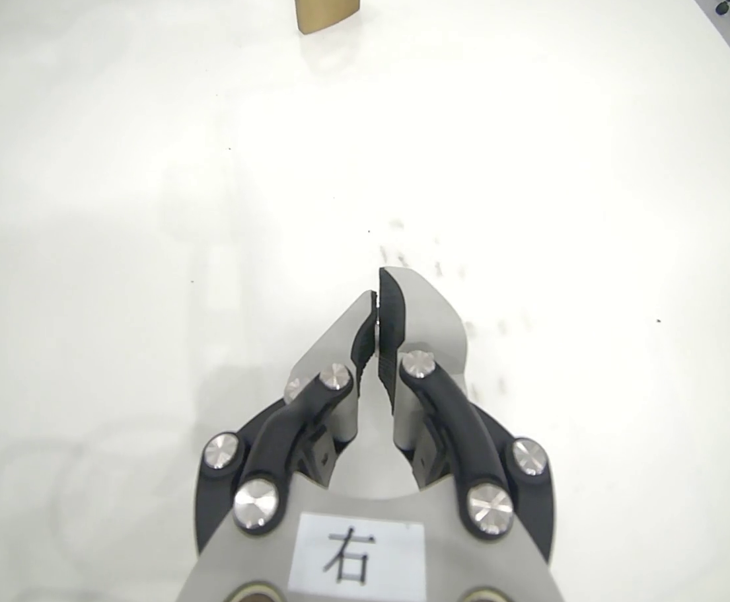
Operator: Camera distance of the surface at (116, 269)? I need it in inches. No need to be exact.
Robot: 6
Operator: How far off is the surface at (116, 269) from the surface at (617, 144)? I need it in inches. No need to be exact.
Robot: 11
Operator: At what distance from the camera does the surface at (617, 144) appear? I need it in inches. No need to be exact.
Robot: 7
Operator: Tell me: the surface at (688, 399) or the surface at (504, 32), which is nearer the camera?
Robot: surface at (688, 399)
Operator: Is the surface at (314, 136) out past 3.3 in from the camera?
Robot: Yes
